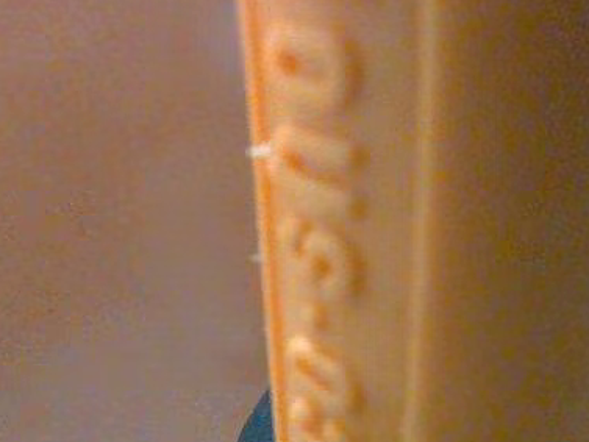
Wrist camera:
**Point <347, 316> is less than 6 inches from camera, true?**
Yep

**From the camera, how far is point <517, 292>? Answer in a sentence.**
It's about 2.0 inches away.

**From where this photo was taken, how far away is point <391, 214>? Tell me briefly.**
Roughly 2.1 inches.

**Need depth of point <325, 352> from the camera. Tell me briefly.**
Roughly 2.5 inches.

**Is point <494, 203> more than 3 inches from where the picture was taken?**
Nope

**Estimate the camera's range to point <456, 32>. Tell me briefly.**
Depth: 1.8 inches.

